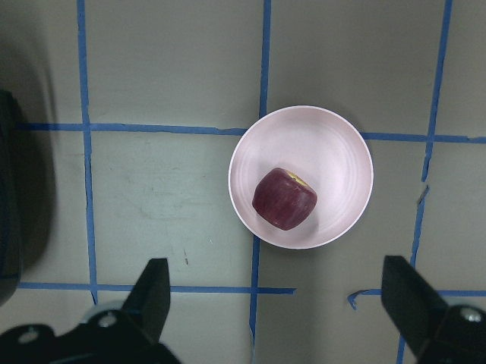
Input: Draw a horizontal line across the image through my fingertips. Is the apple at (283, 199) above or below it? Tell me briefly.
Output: The apple at (283, 199) appears above the fingertips in the image.
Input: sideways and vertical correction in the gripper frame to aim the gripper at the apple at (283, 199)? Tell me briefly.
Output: Shift 24 mm right and 39 mm down.
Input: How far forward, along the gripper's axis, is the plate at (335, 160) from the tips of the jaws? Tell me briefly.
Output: About 348 mm.
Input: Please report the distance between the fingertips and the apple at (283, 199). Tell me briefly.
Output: 271 mm.
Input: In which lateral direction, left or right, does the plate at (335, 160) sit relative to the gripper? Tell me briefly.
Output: Right, that's it.
